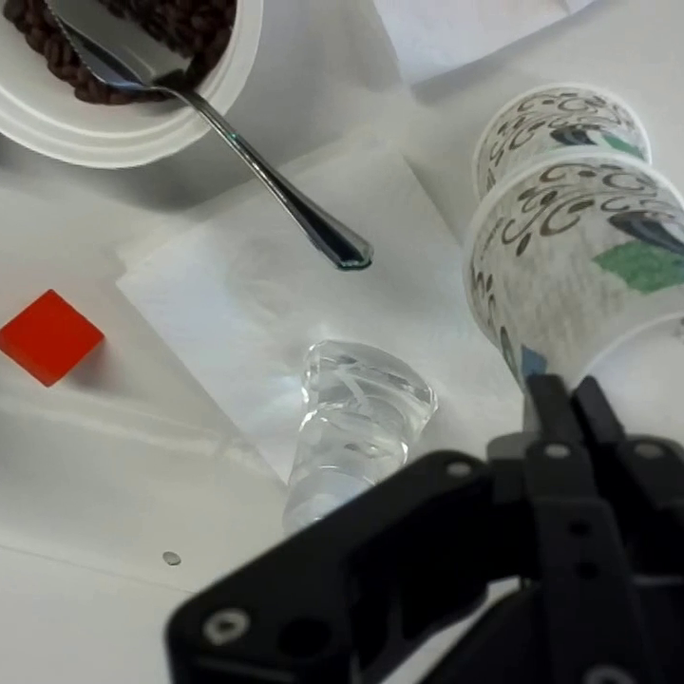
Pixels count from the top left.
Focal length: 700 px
Input: How wide is the red block, so I know how far to open the claw?
Output: The breadth of the red block is about 42 mm.
